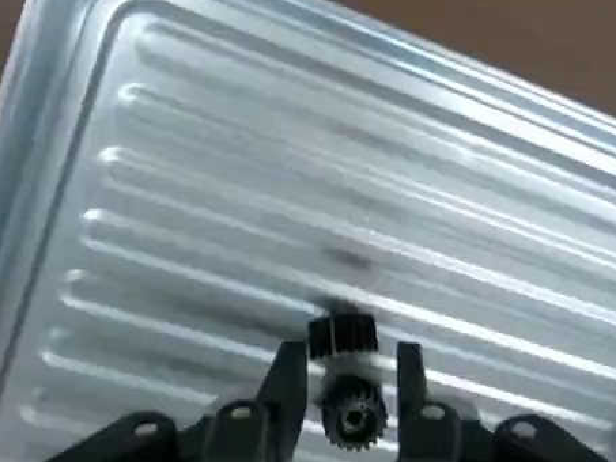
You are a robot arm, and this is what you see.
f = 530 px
[request] How far is the tray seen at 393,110 displaced sideways from the gripper fingers? Use a full sentence.
[reply] Laterally, the tray lies away from the gripper tips by 0.012m to the right.
[request] State the lateral offset of the small dark toothed gear with respect to the gripper tips. Use a full sentence.
[reply] The lateral offset of the small dark toothed gear from the gripper fingertips is 0.002m to the left.
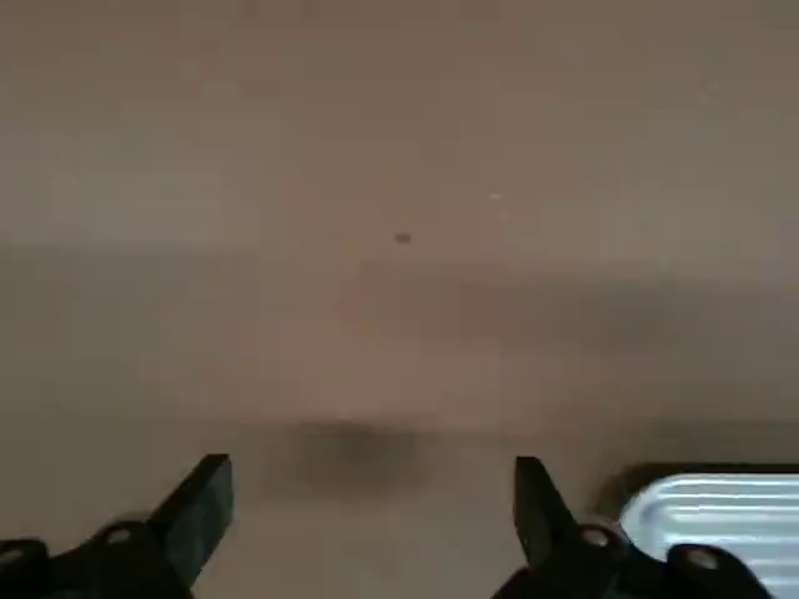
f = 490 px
[request] How far is the tray seen at 724,525 displaced sideways from the gripper fingers? Use a full sentence.
[reply] Laterally, the tray seen at 724,525 lies away from the gripper tips by 0.145m to the right.
